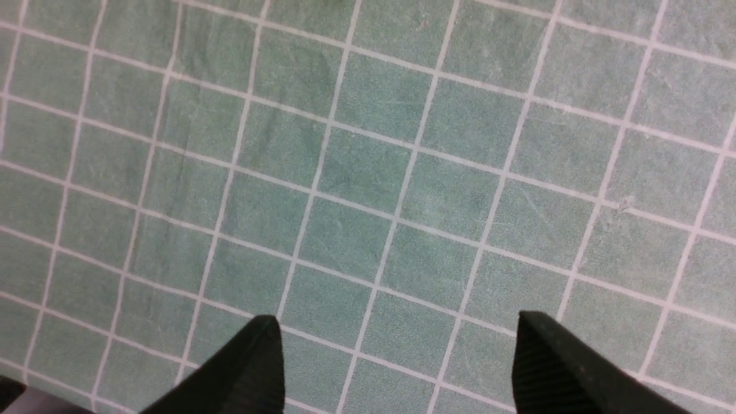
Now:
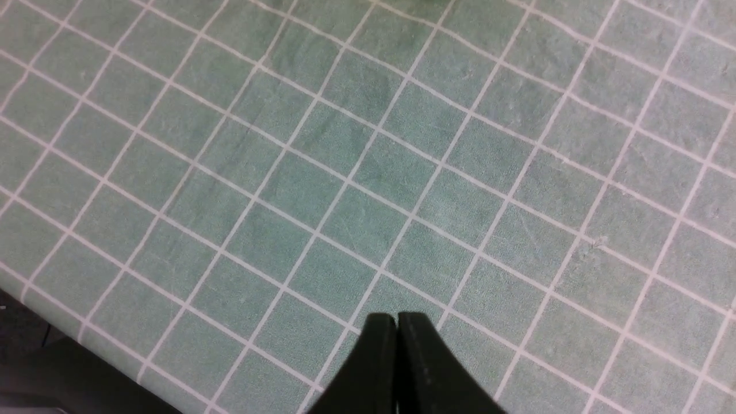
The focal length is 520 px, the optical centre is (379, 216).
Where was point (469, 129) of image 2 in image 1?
[439, 95]
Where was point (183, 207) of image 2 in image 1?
[145, 260]
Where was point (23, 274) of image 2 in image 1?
[16, 361]
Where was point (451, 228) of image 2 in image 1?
[443, 224]
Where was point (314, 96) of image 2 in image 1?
[244, 97]
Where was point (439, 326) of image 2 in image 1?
[454, 336]
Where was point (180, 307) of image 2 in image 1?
[179, 364]
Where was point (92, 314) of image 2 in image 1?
[96, 389]
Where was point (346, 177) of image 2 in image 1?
[310, 188]
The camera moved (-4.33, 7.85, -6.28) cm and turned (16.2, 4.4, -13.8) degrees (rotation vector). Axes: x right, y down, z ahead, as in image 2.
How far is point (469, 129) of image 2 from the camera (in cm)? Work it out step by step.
In image 1: (439, 95)
Lens distortion: small
Corrected for the turn = (439, 95) rotated by (-16.2, -4.4, 13.8) degrees = (407, 256)
Shift in y = 256 − 129 = 127 px
Pixels from centre = 256 − 216 = 40 px
Depth = (focal length × move down − pixels from centre × move ahead) / shift = (520 × 7.85 − 40 × (-6.28)) / 127 = (4082 − (-251.2)) / 127 = 4333.2 / 127 = 34.1 cm
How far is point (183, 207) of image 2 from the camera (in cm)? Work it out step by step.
In image 1: (145, 260)
Lens distortion: small
Corrected for the turn = (145, 260) rotated by (-16.2, -4.4, 13.8) degrees = (59, 350)
Shift in y = 350 − 207 = 143 px
Pixels from centre = 350 − 216 = 134 px
Depth = (focal length × move down − pixels from centre × move ahead) / shift = (520 × 7.85 − 134 × (-6.28)) / 143 = (4082 − (-841.52)) / 143 = 4923.52 / 143 = 34.4 cm
